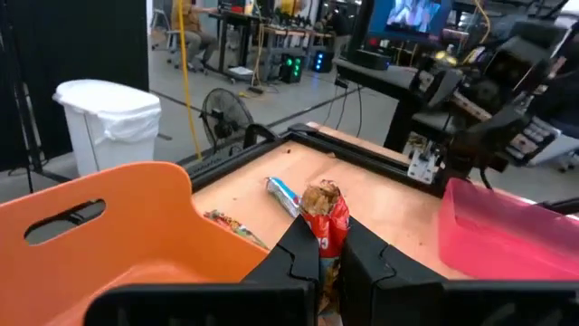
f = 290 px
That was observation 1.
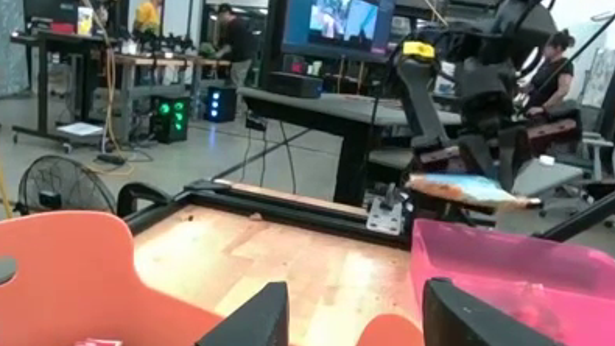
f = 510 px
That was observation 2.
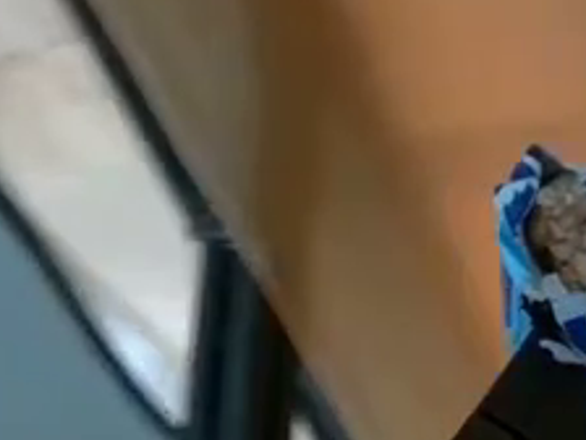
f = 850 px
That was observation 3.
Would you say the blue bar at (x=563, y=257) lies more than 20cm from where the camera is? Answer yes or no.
No

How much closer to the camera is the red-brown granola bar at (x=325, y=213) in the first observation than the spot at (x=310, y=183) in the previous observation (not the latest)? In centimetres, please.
314.5cm

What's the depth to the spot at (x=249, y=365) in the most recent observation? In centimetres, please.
Roughly 28.6cm

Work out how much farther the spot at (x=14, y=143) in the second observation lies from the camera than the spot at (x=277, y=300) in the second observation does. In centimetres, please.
Roughly 385.8cm

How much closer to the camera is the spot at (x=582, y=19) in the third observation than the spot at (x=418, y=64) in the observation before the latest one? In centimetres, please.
61.2cm

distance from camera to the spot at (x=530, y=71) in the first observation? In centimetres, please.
Roughly 33.3cm

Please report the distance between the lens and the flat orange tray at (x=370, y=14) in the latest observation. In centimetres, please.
Roughly 27.3cm

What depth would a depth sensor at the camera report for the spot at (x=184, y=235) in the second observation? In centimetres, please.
Roughly 67.8cm

